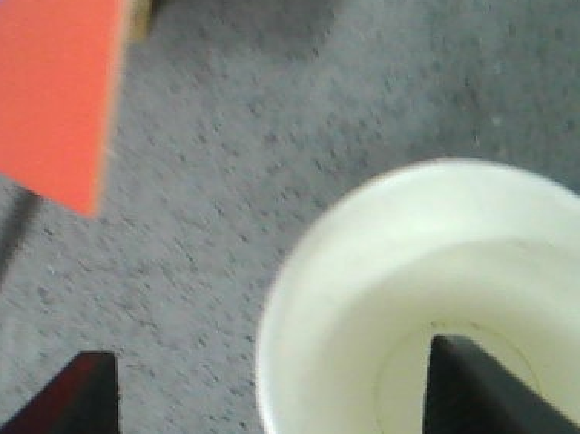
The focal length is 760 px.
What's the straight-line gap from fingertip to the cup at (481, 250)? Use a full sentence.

The distance separating the cup at (481, 250) from the fingertips is 9 centimetres.

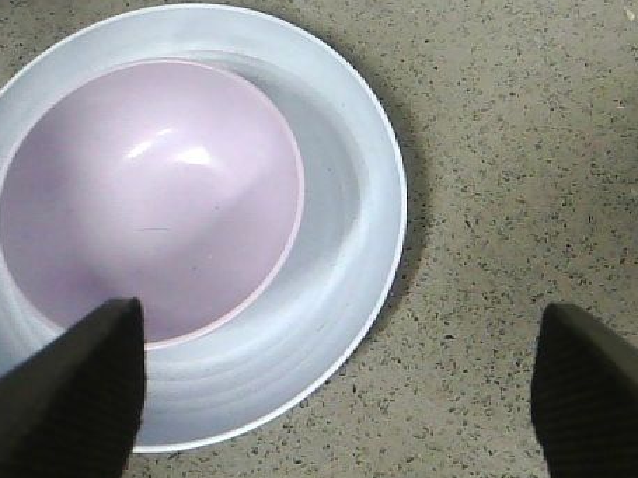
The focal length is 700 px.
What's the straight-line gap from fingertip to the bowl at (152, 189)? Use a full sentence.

The distance separating the bowl at (152, 189) from the fingertips is 26 centimetres.

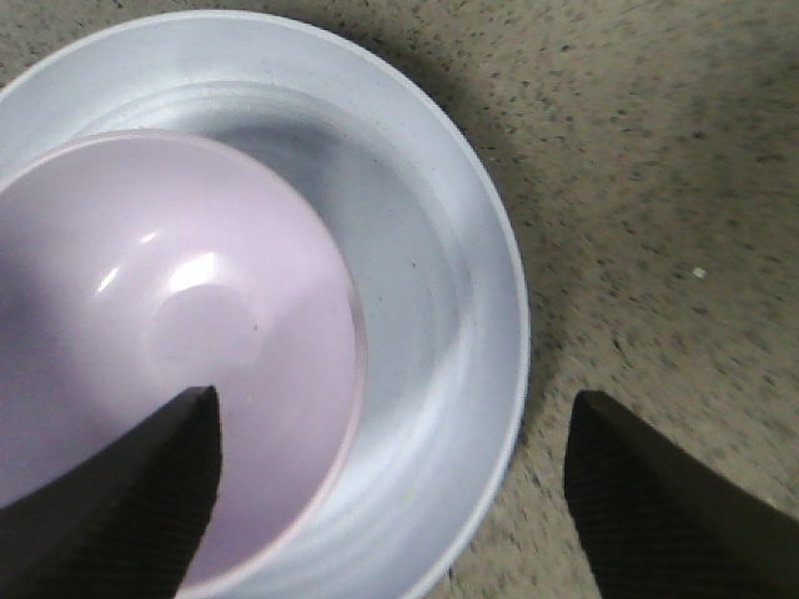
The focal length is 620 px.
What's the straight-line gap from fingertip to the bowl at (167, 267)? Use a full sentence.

The distance separating the bowl at (167, 267) from the fingertips is 14 centimetres.

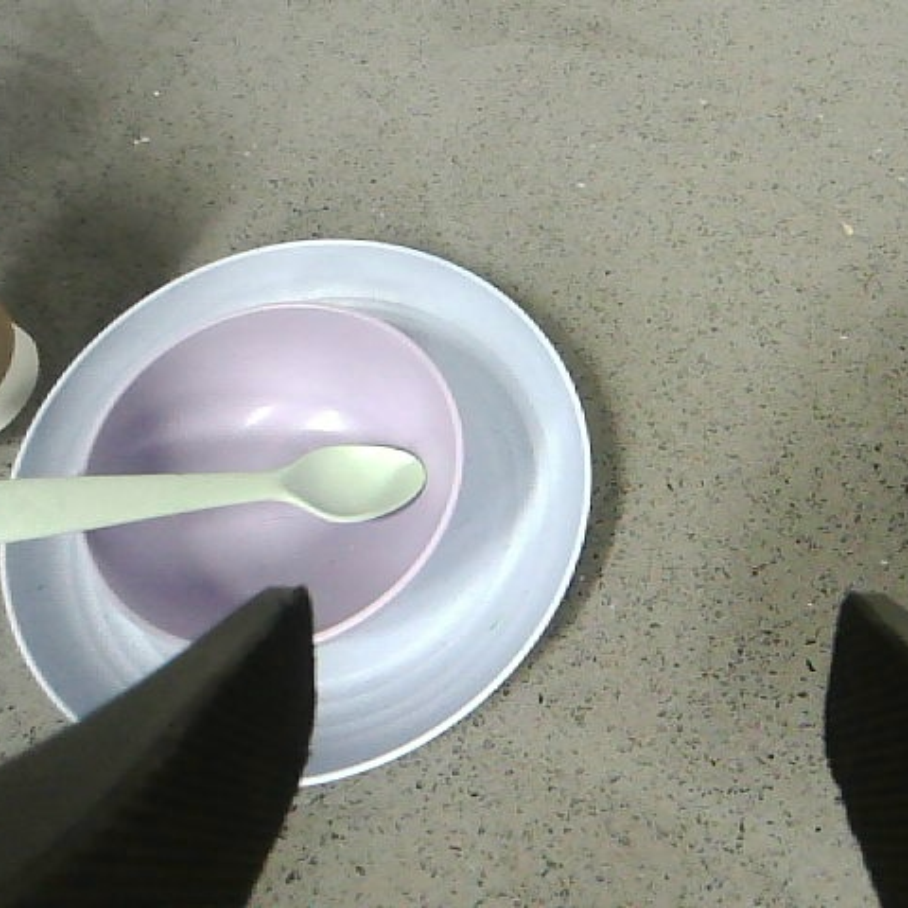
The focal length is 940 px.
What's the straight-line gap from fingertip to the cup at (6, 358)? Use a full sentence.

The distance separating the cup at (6, 358) from the fingertips is 36 centimetres.

